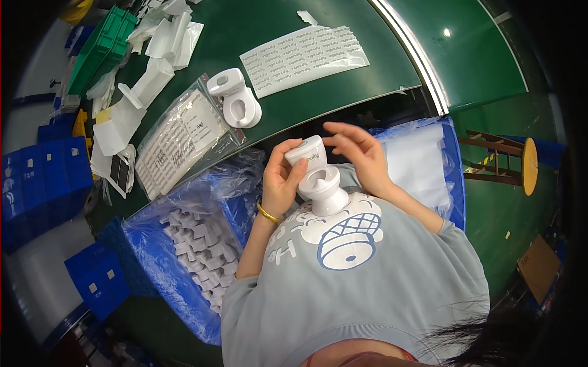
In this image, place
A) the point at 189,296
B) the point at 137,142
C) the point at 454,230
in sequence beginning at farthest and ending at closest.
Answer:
the point at 189,296 > the point at 137,142 > the point at 454,230

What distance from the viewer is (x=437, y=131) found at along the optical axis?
699 millimetres

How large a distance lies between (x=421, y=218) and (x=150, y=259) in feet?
2.916

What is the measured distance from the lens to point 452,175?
2.270ft

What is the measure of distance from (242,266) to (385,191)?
31.2 cm

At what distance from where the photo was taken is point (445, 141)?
687mm

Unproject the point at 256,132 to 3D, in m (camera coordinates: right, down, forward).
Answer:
(-0.058, -0.128, 0.375)

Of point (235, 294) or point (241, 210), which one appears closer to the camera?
point (235, 294)

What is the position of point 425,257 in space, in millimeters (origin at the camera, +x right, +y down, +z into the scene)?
(167, 75, 166)

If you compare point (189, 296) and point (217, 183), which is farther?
point (189, 296)

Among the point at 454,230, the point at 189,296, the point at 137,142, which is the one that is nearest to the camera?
the point at 454,230

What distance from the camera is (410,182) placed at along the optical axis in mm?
843

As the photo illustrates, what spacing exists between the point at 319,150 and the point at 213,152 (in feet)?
0.770

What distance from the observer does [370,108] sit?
1001mm

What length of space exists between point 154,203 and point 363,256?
54.8 cm

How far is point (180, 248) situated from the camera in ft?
2.464

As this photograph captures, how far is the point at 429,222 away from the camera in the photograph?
0.269m

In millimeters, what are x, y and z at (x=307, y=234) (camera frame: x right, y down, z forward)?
(32, 55, 252)

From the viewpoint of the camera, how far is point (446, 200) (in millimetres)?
721

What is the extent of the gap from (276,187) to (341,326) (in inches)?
8.66

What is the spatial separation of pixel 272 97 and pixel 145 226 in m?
0.692

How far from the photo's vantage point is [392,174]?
33.77 inches
